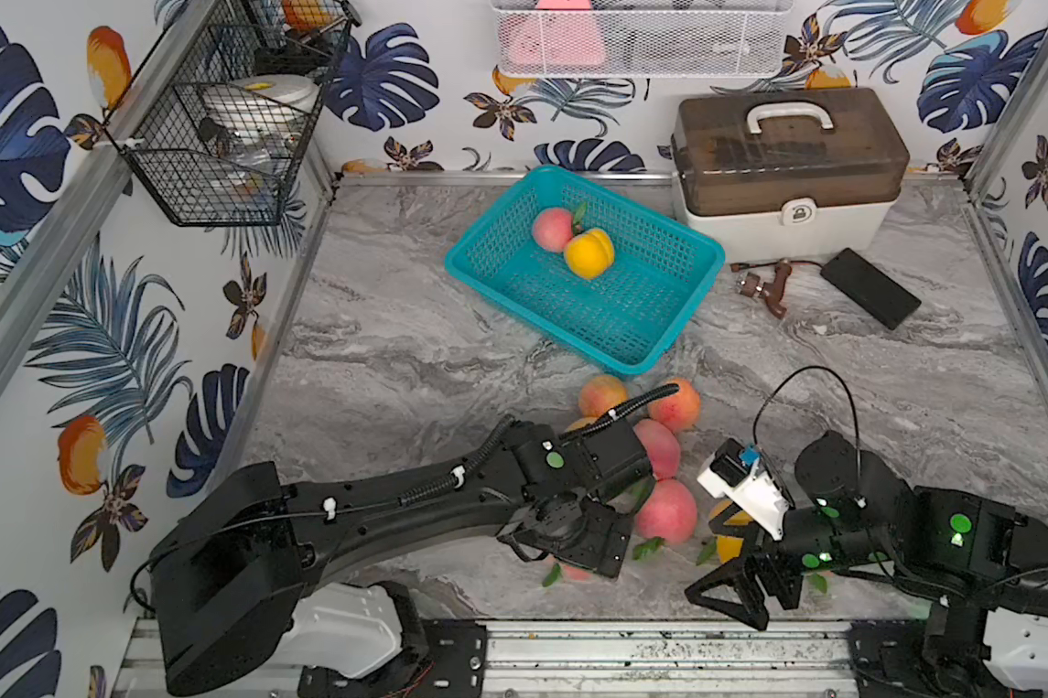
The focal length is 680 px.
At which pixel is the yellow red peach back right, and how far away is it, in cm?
(590, 252), 105.3 cm
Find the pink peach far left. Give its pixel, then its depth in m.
(552, 228), 1.086 m
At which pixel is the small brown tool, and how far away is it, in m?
(751, 285), 1.056 m
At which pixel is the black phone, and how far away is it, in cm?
(890, 304), 106.3 cm
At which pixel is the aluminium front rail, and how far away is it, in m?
(532, 669), 0.769 m
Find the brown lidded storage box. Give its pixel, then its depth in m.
(807, 177), 0.994 m
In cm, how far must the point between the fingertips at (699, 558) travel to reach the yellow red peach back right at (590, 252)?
48.8
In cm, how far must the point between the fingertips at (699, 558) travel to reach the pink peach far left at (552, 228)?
55.6
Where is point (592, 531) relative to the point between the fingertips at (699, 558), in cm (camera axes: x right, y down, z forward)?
-11.1, -2.1, 1.8
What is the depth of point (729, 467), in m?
0.633
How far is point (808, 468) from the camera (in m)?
0.586
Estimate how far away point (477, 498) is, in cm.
52.5
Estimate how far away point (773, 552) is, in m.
0.621
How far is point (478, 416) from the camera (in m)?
0.955
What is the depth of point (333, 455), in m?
0.923
